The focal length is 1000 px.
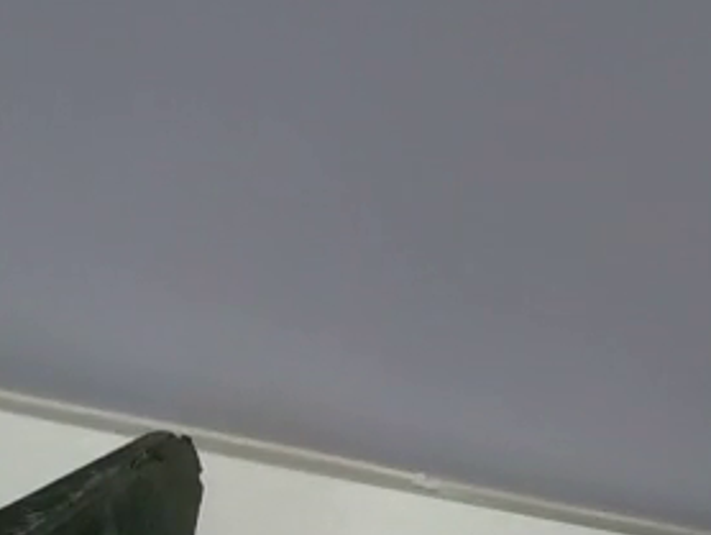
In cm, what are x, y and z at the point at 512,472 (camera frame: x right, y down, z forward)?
(15.1, 19.6, 93.7)

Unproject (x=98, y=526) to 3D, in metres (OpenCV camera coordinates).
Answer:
(-0.029, 0.030, 0.120)

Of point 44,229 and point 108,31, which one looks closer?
point 108,31

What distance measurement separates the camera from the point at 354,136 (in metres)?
0.74

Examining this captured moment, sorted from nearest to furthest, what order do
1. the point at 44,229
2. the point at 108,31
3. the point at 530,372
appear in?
the point at 108,31 → the point at 44,229 → the point at 530,372

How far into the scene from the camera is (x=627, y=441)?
3.059 ft

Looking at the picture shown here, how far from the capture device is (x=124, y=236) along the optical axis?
2.536 feet

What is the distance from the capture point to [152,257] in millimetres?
784

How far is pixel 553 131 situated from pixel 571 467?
0.35 meters

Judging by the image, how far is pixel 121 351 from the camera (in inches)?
32.50

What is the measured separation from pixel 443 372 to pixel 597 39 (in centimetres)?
31.0

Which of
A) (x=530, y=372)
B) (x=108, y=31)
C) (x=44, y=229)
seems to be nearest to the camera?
(x=108, y=31)

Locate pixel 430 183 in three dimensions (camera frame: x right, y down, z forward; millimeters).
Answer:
(59, -64, 770)

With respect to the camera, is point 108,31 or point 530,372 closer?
point 108,31

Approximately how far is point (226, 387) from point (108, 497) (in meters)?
0.74

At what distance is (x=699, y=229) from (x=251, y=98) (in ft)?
1.24

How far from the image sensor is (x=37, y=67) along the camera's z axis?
2.308 ft

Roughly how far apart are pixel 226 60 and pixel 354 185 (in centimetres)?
12.9

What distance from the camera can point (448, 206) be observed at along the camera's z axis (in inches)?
30.79

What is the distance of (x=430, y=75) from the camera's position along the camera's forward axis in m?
0.73

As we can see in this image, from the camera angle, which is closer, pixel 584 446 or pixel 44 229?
pixel 44 229

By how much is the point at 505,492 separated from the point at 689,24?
1.514 ft

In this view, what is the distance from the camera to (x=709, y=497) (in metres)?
0.99
